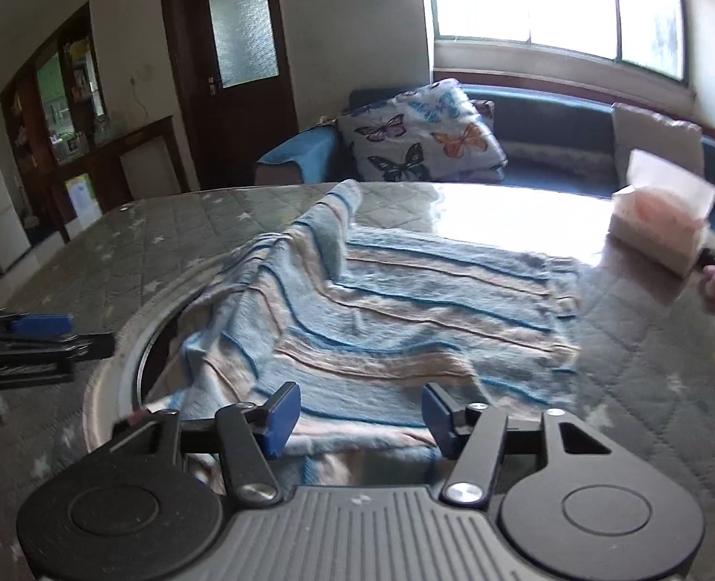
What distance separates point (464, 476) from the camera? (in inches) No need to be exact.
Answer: 2 in or so.
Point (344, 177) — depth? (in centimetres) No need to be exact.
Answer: It's about 146 cm away.
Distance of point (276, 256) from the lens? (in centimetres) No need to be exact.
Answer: 27 cm.
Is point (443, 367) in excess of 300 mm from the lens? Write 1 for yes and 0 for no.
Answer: 0
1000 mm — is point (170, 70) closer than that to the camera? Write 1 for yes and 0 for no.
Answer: 0
